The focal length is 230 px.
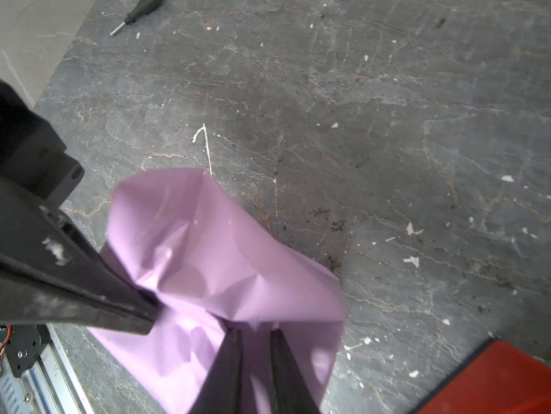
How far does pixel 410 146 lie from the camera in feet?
0.709

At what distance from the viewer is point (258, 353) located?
0.294 ft

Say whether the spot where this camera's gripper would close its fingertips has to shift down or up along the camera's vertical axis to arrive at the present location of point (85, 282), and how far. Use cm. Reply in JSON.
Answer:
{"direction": "up", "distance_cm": 2.3}

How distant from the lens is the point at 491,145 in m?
0.201

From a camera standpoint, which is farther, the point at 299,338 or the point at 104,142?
the point at 104,142

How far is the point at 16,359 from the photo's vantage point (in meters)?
0.291

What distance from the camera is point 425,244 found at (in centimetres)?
20.1

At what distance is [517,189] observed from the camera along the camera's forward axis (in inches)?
7.57

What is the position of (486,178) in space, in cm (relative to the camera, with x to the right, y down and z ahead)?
(16.6, -2.1, 19.8)

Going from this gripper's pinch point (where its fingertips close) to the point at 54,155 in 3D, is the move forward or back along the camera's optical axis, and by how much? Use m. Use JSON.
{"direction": "forward", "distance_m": 0.019}

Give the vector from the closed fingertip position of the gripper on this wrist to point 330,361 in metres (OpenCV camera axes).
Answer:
(0.031, 0.007, 0.000)

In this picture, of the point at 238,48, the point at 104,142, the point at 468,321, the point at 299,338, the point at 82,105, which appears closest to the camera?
the point at 299,338

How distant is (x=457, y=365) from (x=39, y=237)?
265 millimetres

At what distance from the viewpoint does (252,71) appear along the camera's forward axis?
27.2 centimetres

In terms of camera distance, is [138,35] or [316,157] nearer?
[316,157]

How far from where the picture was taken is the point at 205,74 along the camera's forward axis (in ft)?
0.955

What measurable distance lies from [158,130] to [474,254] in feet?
1.153

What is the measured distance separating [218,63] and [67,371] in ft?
1.374

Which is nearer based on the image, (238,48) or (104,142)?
(238,48)

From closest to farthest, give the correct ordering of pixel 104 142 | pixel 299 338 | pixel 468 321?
pixel 299 338, pixel 468 321, pixel 104 142

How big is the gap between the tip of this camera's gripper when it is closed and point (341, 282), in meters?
0.137

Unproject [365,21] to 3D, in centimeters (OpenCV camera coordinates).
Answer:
(9.1, -17.6, 24.5)

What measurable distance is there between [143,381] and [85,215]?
298 mm

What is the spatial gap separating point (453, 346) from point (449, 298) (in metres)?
0.032

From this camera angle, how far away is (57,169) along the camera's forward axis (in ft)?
0.377

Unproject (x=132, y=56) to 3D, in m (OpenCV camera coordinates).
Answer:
(-0.217, -0.213, 0.335)
